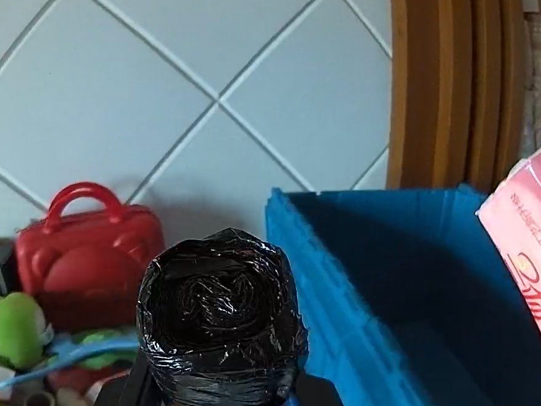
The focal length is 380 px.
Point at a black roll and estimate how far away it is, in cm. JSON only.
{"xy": [221, 330], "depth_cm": 9.0}
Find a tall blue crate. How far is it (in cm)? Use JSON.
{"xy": [423, 333], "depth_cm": 69.3}
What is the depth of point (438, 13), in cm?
68.7
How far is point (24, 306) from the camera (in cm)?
58.4
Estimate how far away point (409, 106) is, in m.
0.77
